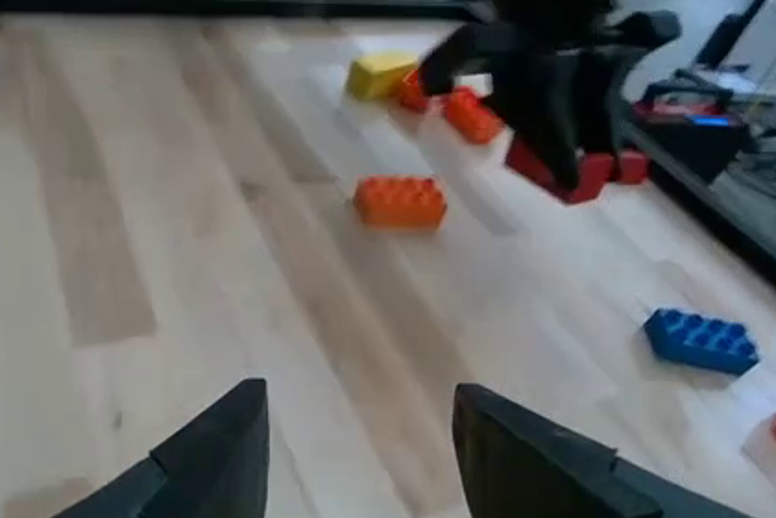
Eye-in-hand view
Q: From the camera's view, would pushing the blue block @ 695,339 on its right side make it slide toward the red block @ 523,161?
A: yes
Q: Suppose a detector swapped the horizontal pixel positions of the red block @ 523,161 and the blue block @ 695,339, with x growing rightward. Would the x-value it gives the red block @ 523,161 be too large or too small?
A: too large
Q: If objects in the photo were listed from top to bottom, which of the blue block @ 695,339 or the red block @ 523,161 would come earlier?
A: the red block
